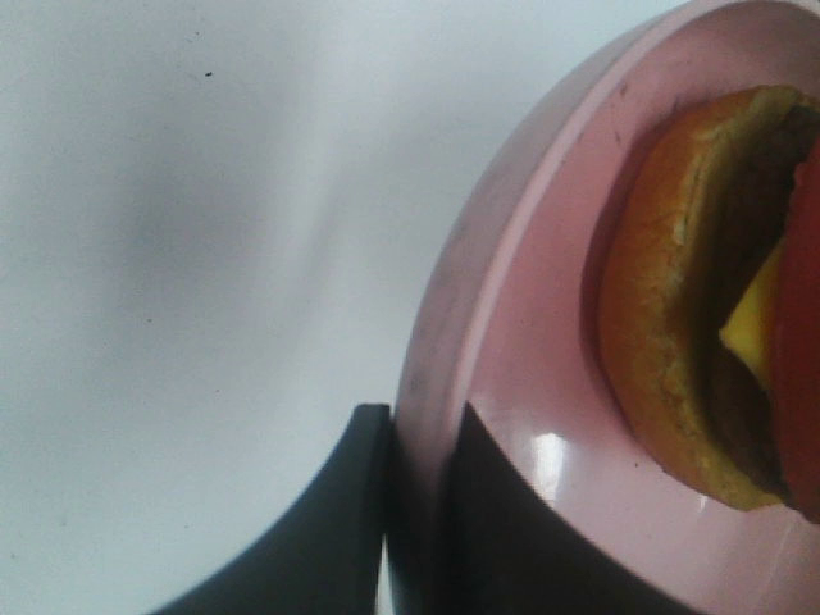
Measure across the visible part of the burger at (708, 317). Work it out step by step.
Real size ≈ 8.8 cm
Endpoints: (708, 103), (708, 495)
Size in the image = 495 − 103 = 392 px
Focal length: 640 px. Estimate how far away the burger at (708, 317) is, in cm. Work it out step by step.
Distance from the camera = focal length × real size ÷ size in the image = 640 × 8.8 ÷ 392 = 14.4 cm
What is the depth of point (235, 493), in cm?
23.2
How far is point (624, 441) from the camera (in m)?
0.162
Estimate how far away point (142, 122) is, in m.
0.203
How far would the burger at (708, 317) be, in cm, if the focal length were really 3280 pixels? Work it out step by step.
Distance from the camera = focal length × real size ÷ size in the image = 3280 × 8.8 ÷ 392 = 73.6 cm
